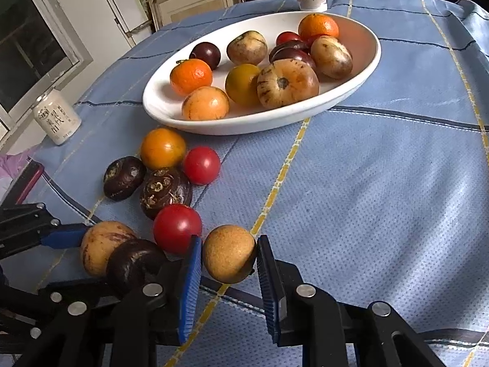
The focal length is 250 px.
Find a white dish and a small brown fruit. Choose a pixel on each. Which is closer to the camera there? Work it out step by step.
White dish: at (368, 71), depth ≈ 15.7 cm
Small brown fruit: at (229, 253), depth ≈ 11.2 cm
Compare the depths: 11.2 < 15.7
Closer: small brown fruit
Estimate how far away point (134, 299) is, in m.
0.073
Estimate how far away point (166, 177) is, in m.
0.179
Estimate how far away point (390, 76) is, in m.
0.200
